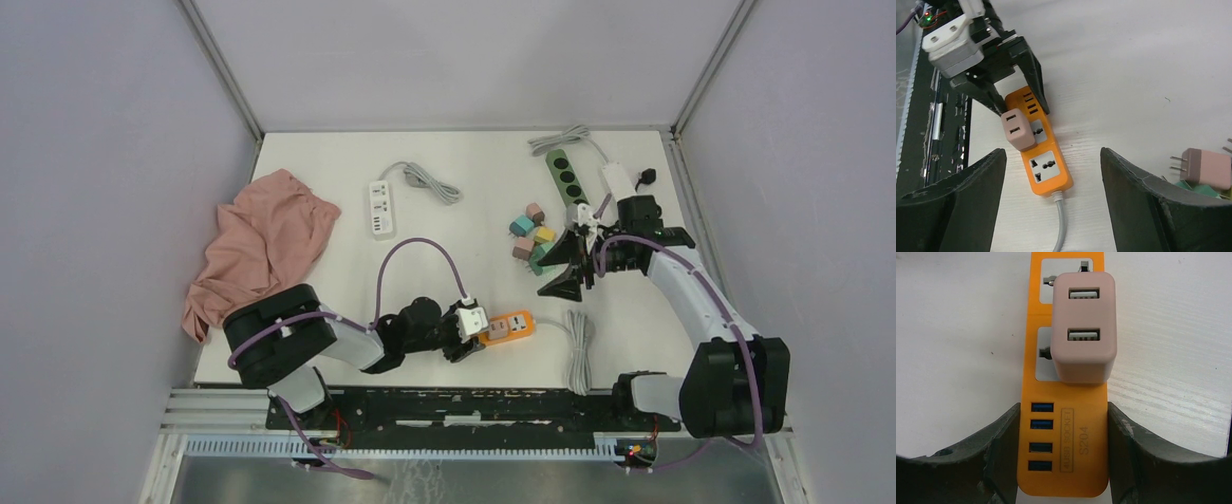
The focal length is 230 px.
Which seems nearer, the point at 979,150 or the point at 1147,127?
the point at 1147,127

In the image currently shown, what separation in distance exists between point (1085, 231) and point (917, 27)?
0.532 metres

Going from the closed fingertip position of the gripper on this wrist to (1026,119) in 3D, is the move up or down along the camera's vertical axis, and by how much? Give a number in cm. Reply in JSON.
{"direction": "up", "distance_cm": 2.6}

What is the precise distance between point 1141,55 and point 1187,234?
35.1 centimetres

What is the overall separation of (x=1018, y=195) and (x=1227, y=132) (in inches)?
11.38

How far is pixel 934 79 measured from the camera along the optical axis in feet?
1.356

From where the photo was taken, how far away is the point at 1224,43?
1.152ft

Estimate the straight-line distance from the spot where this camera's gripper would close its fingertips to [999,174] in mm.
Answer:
37

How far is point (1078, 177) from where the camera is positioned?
0.307 m

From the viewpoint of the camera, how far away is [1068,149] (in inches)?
12.79

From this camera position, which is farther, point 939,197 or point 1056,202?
point 1056,202

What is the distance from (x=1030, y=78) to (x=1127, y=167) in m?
0.210

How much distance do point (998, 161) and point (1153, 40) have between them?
34.6 cm

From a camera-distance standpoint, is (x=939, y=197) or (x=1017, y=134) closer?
(x=939, y=197)

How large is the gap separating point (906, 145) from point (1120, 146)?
13.59 inches

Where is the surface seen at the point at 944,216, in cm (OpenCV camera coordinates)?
(-3.5, 2.7, 6.4)

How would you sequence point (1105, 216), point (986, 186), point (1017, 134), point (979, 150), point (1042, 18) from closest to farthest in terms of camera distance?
point (986, 186), point (1017, 134), point (1105, 216), point (979, 150), point (1042, 18)

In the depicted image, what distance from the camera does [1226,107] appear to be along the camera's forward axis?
0.313 meters

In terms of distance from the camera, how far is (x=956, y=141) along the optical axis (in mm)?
358

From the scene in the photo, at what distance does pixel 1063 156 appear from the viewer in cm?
30.6

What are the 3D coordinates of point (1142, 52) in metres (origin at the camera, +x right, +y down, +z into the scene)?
(0.125, -0.118, 0.369)

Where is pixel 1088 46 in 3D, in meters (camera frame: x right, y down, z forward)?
(0.041, -0.136, 0.390)

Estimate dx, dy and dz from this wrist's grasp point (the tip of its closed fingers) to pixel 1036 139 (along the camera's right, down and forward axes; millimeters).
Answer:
(-29, 1, 155)

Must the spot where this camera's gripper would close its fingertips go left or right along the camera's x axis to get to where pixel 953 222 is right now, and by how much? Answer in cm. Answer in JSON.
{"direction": "left", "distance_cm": 2.7}

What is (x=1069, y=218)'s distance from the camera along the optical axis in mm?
289

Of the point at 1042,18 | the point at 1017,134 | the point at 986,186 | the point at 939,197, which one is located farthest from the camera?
the point at 1042,18

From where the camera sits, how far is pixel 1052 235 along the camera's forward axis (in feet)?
0.930
